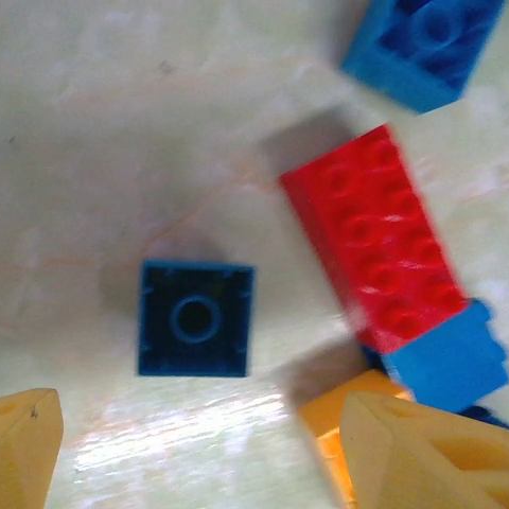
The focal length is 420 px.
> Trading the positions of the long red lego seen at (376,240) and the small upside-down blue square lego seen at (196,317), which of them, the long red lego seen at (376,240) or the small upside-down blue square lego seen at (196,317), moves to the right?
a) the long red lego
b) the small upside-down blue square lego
b
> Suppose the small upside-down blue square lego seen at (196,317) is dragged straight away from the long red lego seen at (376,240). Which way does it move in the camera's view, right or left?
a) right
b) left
b
